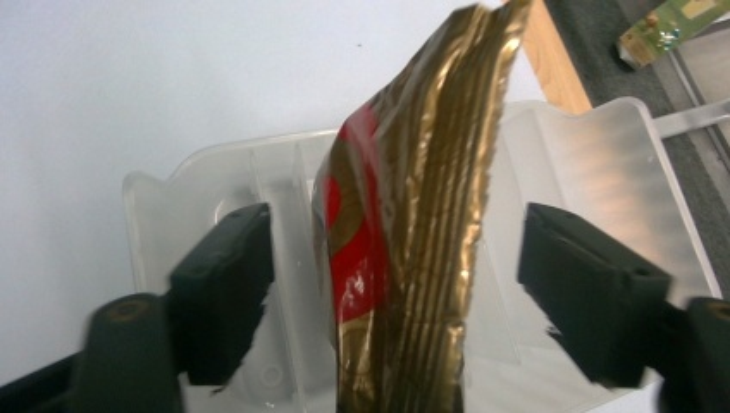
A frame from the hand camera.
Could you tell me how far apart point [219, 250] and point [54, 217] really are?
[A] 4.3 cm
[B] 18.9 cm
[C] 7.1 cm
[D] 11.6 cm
[B]
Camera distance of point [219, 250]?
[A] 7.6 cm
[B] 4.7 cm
[A]
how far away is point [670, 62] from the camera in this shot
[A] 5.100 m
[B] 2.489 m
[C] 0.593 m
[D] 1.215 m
[D]
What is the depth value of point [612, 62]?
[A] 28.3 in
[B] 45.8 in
[B]
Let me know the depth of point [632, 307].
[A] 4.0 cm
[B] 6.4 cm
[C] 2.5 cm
[B]
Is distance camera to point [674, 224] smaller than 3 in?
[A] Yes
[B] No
[B]
